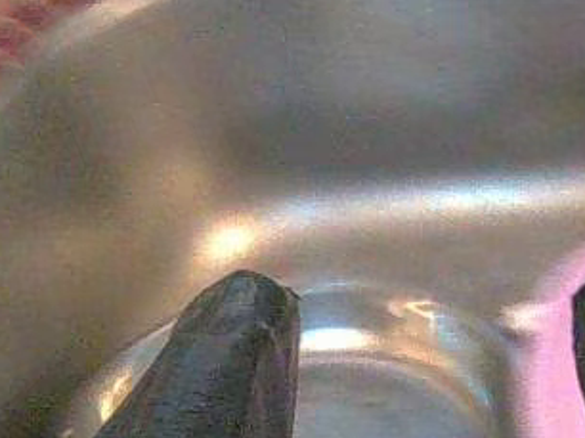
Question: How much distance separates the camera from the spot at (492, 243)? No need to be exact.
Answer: 335 mm.

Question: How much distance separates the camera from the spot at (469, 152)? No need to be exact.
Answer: 349 mm.

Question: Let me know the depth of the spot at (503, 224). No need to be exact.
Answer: 341 mm.

